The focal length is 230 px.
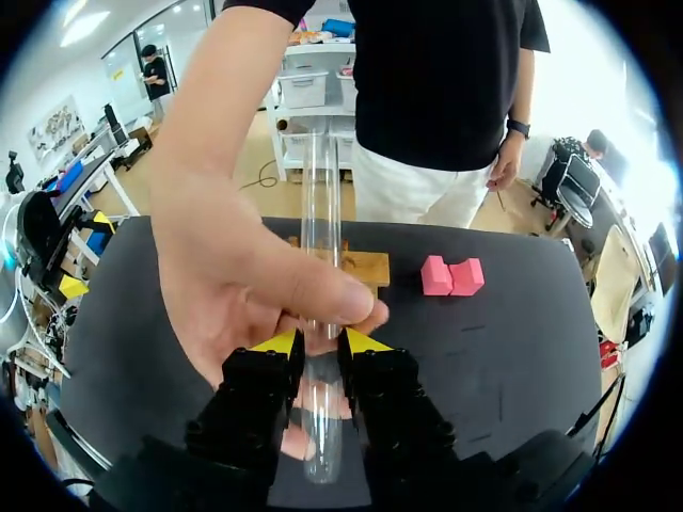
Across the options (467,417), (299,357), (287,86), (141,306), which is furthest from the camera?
(287,86)

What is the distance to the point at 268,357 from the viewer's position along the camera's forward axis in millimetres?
77

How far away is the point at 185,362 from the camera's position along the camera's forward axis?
0.232 meters

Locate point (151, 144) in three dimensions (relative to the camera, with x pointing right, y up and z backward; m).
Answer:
(-2.798, 1.649, -2.457)

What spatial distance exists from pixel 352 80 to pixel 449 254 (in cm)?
108.9

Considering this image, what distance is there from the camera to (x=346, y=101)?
1.085 metres

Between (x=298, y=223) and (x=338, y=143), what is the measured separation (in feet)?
3.930

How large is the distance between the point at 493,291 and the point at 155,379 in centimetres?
52.6

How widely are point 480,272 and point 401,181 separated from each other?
25.7cm

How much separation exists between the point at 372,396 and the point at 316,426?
0.050 metres

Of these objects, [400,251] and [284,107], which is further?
[284,107]

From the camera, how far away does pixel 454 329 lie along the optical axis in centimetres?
25.6

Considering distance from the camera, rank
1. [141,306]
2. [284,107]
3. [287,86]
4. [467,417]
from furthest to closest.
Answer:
[284,107]
[287,86]
[141,306]
[467,417]

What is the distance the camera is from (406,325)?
0.265m

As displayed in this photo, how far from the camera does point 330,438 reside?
0.280 feet

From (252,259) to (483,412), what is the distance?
0.324 metres

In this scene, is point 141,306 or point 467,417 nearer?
point 467,417

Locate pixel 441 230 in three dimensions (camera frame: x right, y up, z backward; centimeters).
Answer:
(19.6, 3.1, -35.6)

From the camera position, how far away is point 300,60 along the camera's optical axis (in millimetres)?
1244

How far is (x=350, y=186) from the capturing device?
159.8 centimetres

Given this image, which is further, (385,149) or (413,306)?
(385,149)

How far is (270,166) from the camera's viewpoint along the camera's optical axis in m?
1.805

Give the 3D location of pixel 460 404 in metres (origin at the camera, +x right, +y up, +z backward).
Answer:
(0.164, -0.194, -0.193)
